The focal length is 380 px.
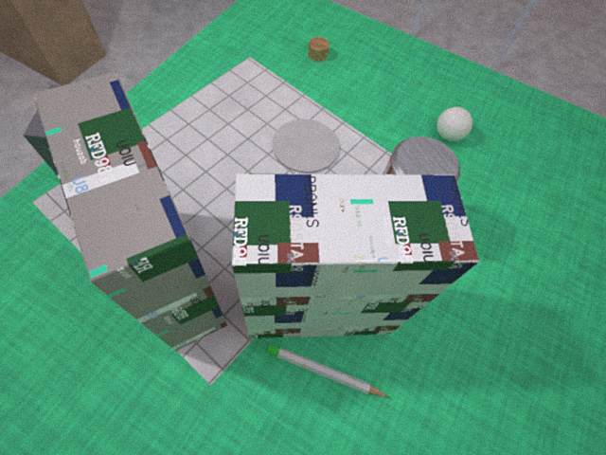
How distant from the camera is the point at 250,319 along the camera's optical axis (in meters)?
0.324

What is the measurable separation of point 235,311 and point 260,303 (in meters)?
0.128

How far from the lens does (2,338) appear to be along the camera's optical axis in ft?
1.223

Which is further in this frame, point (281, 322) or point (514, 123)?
point (514, 123)

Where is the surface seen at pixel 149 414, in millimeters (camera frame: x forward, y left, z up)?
(352, 141, -172)

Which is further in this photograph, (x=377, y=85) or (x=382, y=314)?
(x=377, y=85)

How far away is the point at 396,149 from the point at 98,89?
0.251m

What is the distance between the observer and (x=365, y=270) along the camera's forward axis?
233 millimetres

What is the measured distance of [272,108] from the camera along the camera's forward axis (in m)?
0.538

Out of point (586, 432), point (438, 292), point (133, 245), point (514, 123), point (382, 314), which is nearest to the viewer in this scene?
point (133, 245)

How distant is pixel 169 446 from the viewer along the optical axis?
341 mm

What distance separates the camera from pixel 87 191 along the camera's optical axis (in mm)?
225

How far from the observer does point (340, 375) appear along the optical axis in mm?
371

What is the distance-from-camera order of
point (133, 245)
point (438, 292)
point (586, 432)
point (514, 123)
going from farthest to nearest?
point (514, 123), point (586, 432), point (438, 292), point (133, 245)

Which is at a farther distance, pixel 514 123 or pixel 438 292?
pixel 514 123

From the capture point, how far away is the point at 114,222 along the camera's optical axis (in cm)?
21.7

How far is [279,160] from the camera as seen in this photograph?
0.492m

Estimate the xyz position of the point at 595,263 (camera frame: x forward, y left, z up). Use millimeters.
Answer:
(459, -350, -44)

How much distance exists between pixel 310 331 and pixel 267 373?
59 mm

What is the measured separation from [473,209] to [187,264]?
14.96 inches

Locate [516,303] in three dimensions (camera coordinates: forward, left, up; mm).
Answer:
(428, -239, -85)

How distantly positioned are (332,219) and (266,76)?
40.4 cm

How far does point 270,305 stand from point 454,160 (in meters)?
0.218
